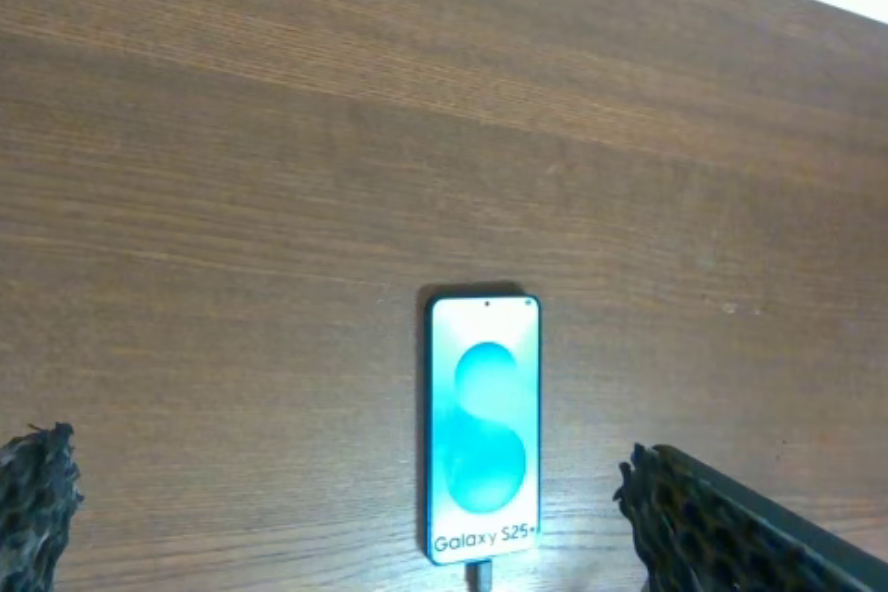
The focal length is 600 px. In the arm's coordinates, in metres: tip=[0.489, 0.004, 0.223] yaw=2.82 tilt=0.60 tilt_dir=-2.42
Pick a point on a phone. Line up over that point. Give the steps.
Phone: at (481, 326)
Where the gripper would land: (214, 345)
Offset right in the image ≈ 0.154 m
Offset up in the image ≈ 0.009 m
Image right, in the arm's axes = (cos(yaw), sin(yaw)) = (cos(2.82), sin(2.82)) = (-0.949, 0.316)
Image up, in the arm's axes = (-sin(yaw), cos(yaw)) = (-0.316, -0.949)
Move = offset right × image right + offset up × image up = 0.154 × (-0.949, 0.316) + 0.009 × (-0.316, -0.949) = (-0.149, 0.040) m
New position = tip + move = (0.489, 0.004) + (-0.149, 0.040) = (0.340, 0.044) m
Length of the move = √((-0.149)² + 0.040²) = 0.154 m
Lined up before the move (within 0.02 m)? 0.154 ≥ 0.02, so no
